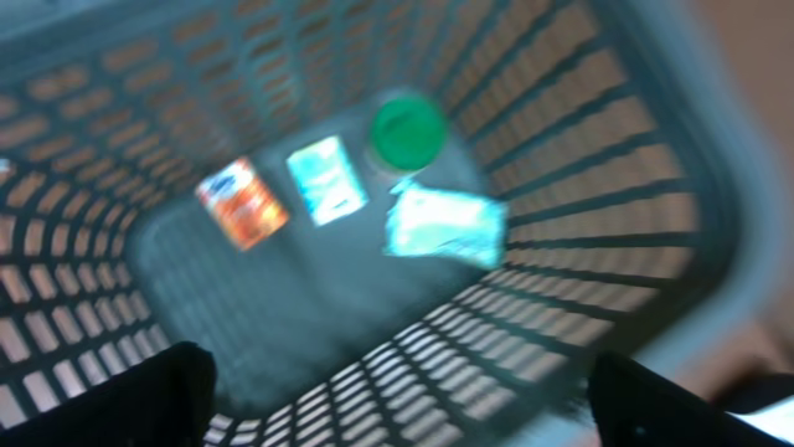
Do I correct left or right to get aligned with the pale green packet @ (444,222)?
right
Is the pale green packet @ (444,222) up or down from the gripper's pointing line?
down
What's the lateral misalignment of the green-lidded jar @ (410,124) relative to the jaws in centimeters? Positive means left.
-1.0
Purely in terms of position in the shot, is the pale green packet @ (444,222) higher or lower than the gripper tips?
higher
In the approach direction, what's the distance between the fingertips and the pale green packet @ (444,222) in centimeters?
30.9
